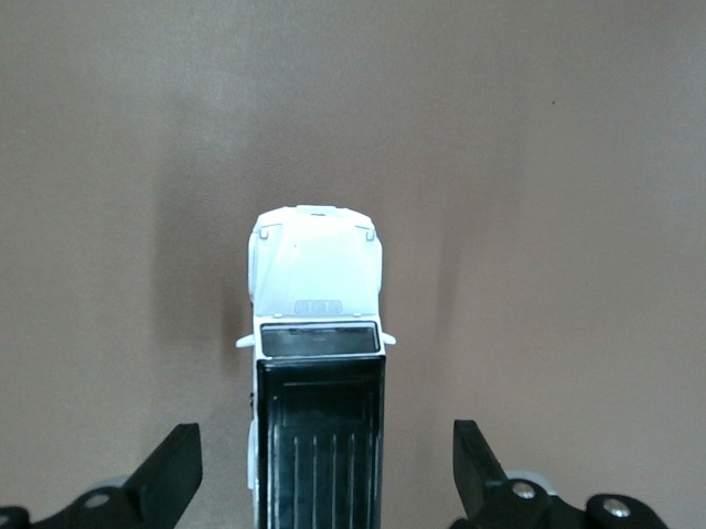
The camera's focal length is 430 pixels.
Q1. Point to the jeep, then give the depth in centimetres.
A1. (317, 287), 15.6 centimetres

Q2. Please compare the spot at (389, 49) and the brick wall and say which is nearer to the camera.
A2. brick wall not visible

